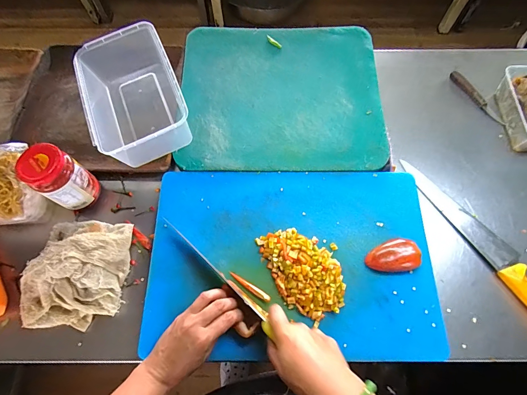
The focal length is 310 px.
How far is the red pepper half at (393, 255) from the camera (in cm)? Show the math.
Edge pixels: (364, 258), (421, 253)
Actual size ≈ 9.0 cm
Size in the image = √((421 - 364)² + (258 - 253)²) = 57 px
Distance = focal length · actual size / size in the image = 310 · 9.0 / 57 = 48.9 cm
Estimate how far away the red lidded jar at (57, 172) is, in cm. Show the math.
Edge pixels: (22, 152), (94, 202)
Actual size ≈ 14.0 cm
Size in the image = √((94 - 22)² + (202 - 152)²) = 88 px
Distance = focal length · actual size / size in the image = 310 · 14.0 / 88 = 49.3 cm
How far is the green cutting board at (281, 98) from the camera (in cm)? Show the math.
Edge pixels: (173, 154), (390, 154)
Actual size ≈ 42.9 cm
Size in the image = 390 - 173 = 217 px
Distance = focal length · actual size / size in the image = 310 · 42.9 / 217 = 61.3 cm
